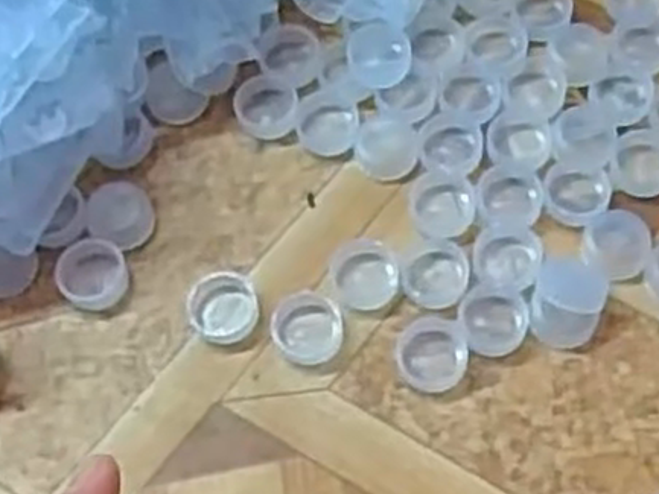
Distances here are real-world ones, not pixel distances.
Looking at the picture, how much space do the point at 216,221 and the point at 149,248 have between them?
2.2 cm

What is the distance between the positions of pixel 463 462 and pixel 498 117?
0.111 m

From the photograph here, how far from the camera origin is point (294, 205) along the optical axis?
1.124 ft

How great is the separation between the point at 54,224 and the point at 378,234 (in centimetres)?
9.9

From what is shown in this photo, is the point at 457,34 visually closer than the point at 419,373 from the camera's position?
No

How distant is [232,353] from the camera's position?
323 mm

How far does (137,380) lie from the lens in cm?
32.2

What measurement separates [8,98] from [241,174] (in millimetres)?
77

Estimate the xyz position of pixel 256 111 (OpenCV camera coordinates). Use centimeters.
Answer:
(-2.3, -4.4, 35.6)

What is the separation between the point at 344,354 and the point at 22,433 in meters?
0.094

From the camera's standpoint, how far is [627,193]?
13.13 inches

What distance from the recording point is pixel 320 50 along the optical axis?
1.184 feet

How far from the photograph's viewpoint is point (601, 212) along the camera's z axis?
1.079ft

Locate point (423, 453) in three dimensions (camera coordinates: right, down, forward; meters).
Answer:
(0.026, 0.058, 0.306)

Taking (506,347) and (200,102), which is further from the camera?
(200,102)

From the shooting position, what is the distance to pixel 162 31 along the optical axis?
1.132 feet

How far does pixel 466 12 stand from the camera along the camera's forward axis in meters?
0.364

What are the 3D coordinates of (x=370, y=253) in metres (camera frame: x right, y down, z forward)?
(0.013, 0.002, 0.332)

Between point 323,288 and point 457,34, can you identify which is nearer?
point 323,288

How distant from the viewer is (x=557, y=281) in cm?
31.9

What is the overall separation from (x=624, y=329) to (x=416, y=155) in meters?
0.083
